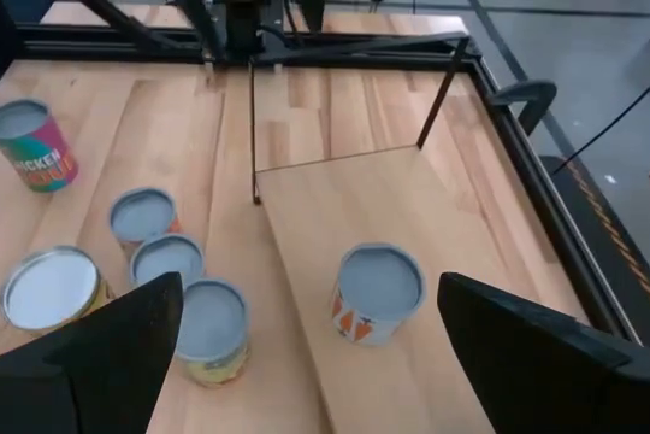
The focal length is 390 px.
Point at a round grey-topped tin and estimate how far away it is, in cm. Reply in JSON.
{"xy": [169, 252], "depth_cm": 35.5}
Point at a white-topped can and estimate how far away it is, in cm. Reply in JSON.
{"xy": [57, 288], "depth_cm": 28.2}
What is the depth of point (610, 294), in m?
0.387
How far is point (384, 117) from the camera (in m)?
0.560
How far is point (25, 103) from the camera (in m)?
0.421
